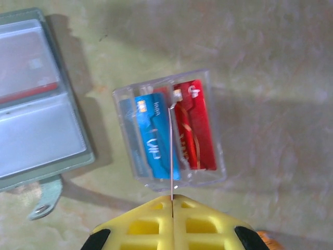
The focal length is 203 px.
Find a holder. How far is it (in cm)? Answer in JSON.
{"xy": [36, 104], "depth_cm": 19.5}
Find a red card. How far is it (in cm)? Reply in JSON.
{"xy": [193, 127], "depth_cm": 18.6}
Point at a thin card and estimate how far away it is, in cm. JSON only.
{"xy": [171, 156], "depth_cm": 18.7}
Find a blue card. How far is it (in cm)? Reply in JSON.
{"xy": [153, 138], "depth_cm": 19.8}
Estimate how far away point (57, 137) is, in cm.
20.3
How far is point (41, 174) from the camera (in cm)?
20.5
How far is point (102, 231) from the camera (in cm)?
6.2
